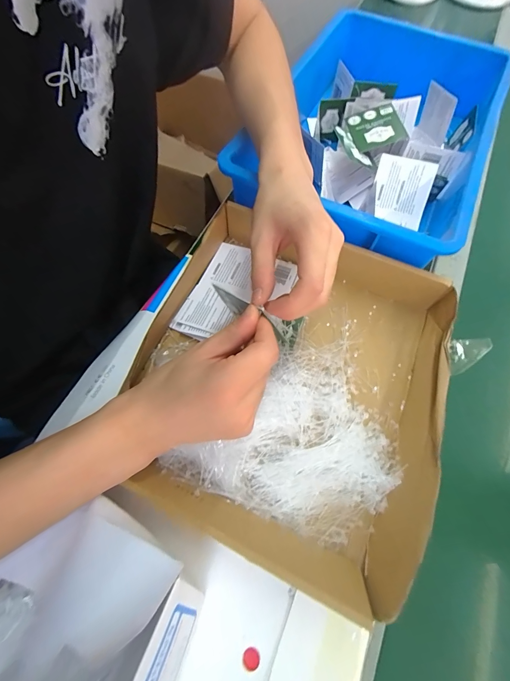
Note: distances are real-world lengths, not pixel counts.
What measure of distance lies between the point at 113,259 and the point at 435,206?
439 millimetres

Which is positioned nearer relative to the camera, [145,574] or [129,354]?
[145,574]

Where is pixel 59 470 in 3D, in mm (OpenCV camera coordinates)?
(-134, 89, 205)

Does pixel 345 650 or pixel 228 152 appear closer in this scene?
pixel 345 650

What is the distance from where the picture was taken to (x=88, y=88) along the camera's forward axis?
222 mm

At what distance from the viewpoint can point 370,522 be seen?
0.881ft

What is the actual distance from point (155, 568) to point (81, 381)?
0.230 m

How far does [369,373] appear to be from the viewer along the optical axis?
0.324 m

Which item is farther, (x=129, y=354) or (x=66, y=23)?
(x=129, y=354)

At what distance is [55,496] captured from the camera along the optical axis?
0.683 feet

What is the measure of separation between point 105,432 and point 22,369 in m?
0.186

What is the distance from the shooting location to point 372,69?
51.9 cm

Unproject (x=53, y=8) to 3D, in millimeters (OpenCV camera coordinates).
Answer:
(-127, -210, 191)

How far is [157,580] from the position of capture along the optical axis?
0.178m

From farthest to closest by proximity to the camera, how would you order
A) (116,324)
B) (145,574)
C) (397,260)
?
(116,324) > (397,260) > (145,574)

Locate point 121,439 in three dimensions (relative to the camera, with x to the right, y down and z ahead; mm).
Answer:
(-97, 71, 218)

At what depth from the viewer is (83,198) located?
0.921 feet

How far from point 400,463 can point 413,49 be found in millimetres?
627

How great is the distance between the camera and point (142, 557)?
186mm

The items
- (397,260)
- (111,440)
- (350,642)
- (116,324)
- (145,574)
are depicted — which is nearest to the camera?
(145,574)

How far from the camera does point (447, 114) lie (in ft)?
1.433

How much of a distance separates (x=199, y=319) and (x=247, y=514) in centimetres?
20.0

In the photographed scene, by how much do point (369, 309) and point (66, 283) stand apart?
33.9 cm
